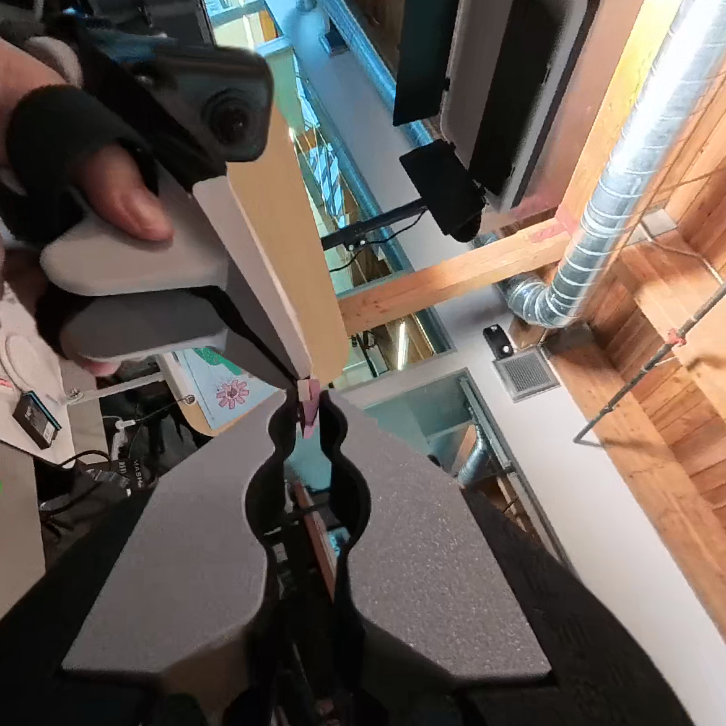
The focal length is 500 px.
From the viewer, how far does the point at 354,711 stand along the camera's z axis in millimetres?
1401

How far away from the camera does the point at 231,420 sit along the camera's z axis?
24.24 inches

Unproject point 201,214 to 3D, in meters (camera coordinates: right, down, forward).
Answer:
(-0.049, -0.042, 0.150)

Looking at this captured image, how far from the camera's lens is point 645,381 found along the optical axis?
157.55 inches

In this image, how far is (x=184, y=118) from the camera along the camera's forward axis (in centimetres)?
15.6

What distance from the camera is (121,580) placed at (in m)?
0.069

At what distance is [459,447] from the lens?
488.4 cm

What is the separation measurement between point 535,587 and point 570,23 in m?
0.659

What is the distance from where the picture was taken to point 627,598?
3.502 m

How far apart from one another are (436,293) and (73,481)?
2857 mm

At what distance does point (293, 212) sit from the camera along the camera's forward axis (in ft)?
1.956

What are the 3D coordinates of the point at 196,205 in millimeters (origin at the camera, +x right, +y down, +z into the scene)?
(-50, -45, 150)

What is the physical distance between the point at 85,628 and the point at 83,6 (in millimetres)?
1825

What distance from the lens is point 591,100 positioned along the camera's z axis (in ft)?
9.363

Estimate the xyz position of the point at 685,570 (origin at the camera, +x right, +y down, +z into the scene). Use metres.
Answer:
(2.192, 1.465, 3.521)

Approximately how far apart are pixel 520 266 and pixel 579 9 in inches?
113.79
